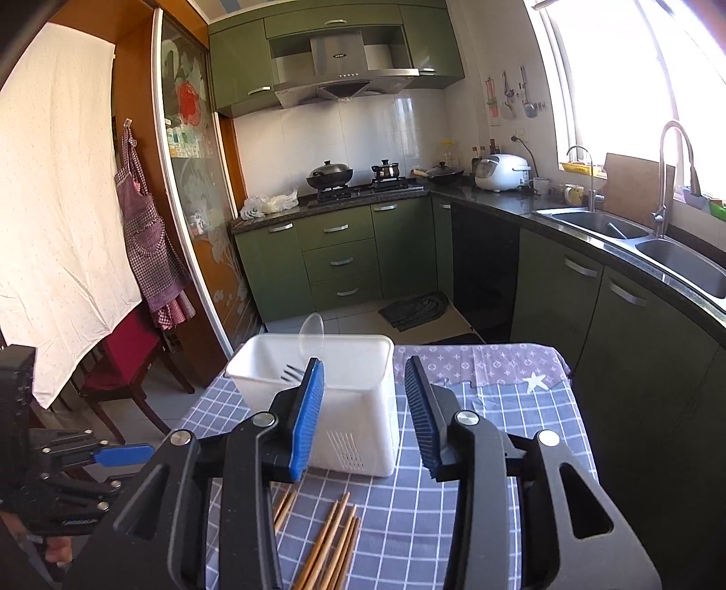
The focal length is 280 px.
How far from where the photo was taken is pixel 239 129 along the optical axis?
5.729 feet

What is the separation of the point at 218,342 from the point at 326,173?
47.54 inches

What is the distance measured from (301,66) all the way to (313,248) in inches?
58.51

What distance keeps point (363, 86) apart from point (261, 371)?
1964 mm

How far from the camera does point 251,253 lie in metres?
1.686

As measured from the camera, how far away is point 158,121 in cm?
76.1

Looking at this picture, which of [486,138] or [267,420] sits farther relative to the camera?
[486,138]

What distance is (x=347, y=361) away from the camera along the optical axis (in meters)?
0.249

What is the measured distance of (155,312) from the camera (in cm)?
108.5

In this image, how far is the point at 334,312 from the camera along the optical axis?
198.5 cm

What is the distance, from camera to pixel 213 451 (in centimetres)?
6.5

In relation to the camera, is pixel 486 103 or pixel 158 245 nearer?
pixel 158 245

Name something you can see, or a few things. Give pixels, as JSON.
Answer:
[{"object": "sink counter", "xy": [635, 245]}]

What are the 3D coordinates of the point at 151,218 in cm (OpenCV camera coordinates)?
(-90.9, -35.1, 93.2)

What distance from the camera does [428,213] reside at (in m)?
1.716

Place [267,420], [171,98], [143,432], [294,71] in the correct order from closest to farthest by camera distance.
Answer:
1. [267,420]
2. [171,98]
3. [143,432]
4. [294,71]

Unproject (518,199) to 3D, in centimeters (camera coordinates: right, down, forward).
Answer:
(74.3, -46.7, 110.3)

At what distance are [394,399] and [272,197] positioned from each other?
1.920 metres
